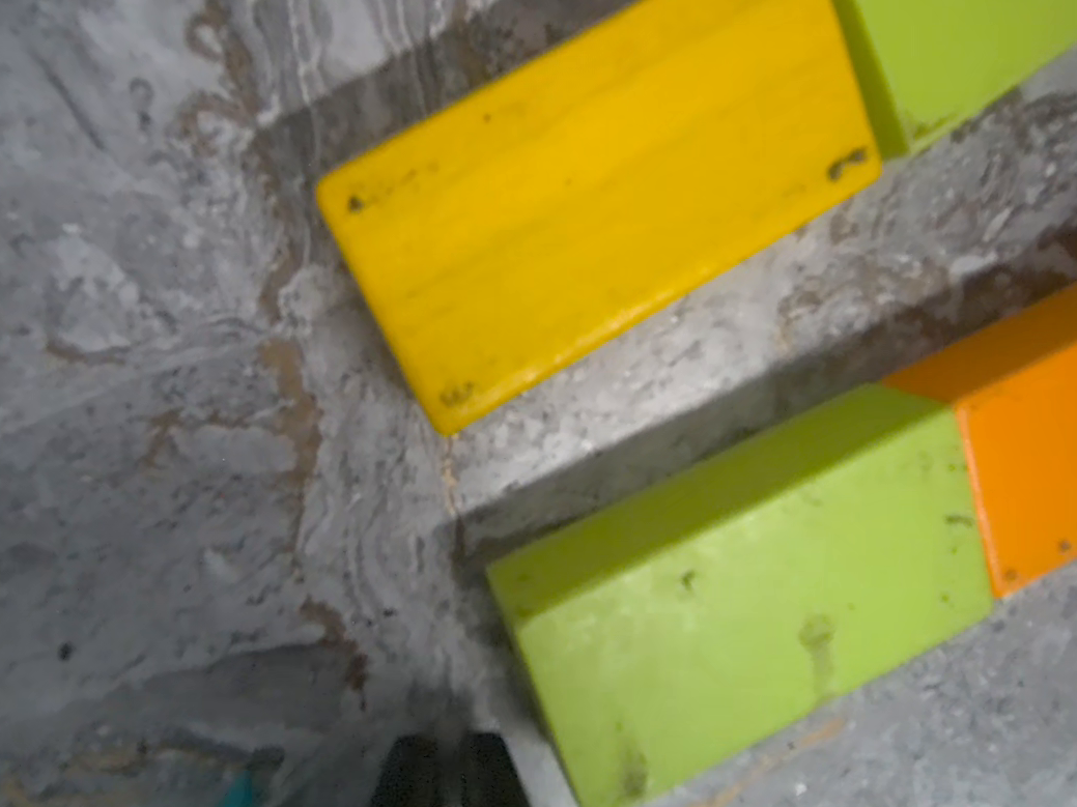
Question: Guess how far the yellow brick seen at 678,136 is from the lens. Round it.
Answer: 7 cm

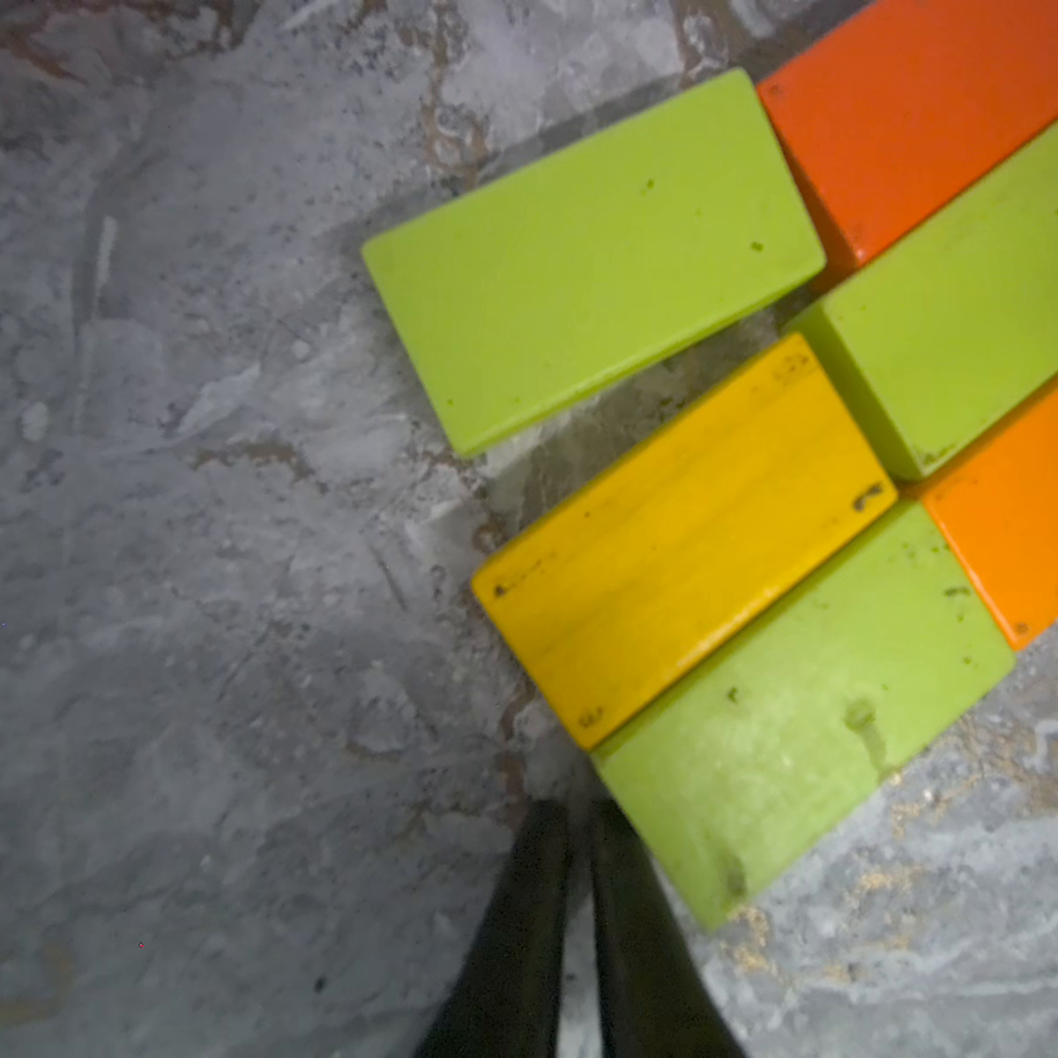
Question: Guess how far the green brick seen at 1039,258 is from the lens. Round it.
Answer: 9 cm

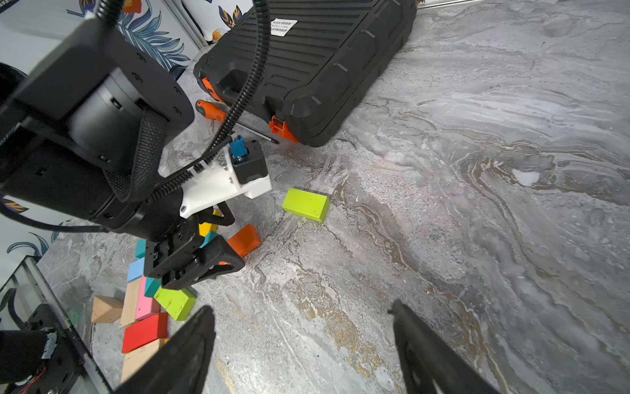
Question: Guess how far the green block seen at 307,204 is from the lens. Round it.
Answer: 29 cm

